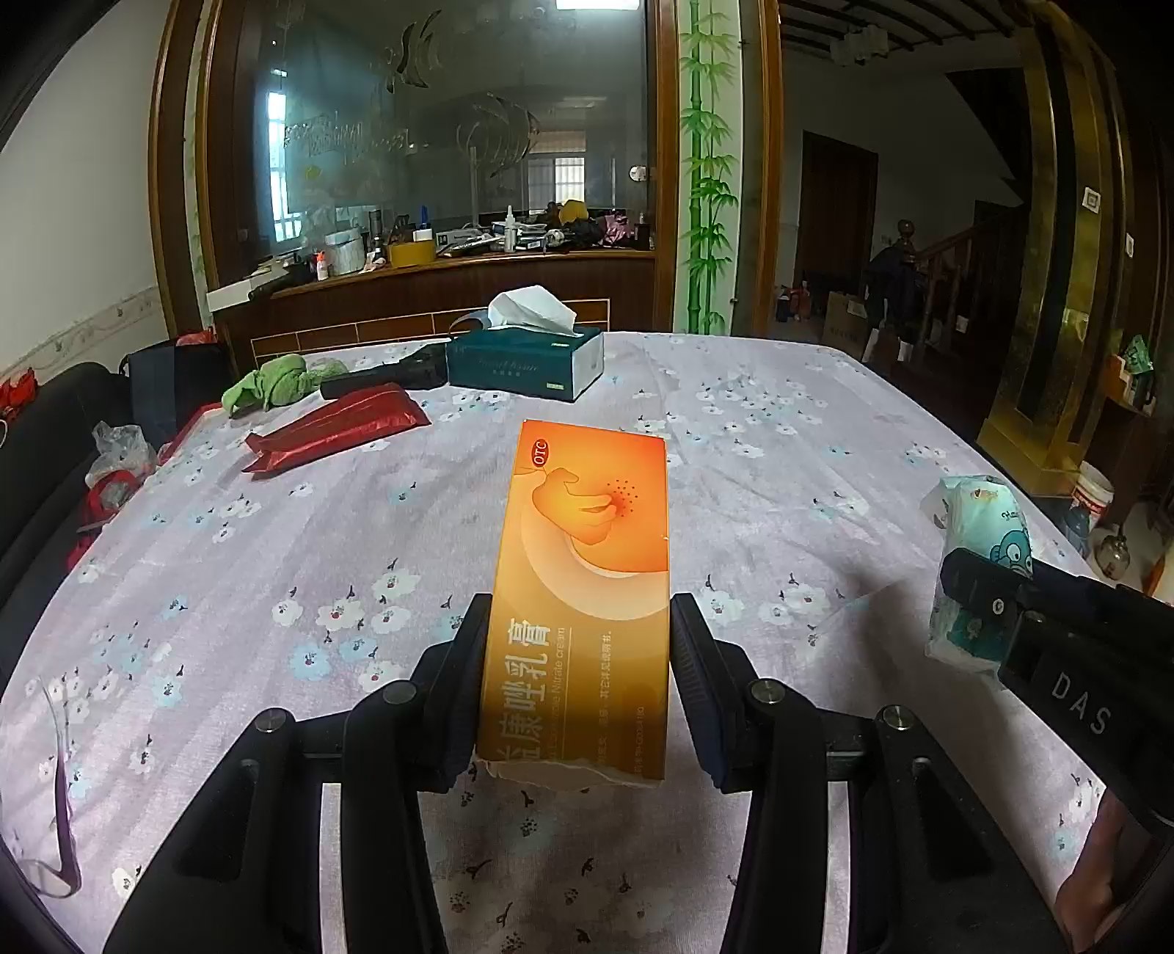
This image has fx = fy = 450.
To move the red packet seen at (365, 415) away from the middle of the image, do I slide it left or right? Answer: Left
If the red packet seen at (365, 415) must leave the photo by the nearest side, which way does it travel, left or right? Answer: Left
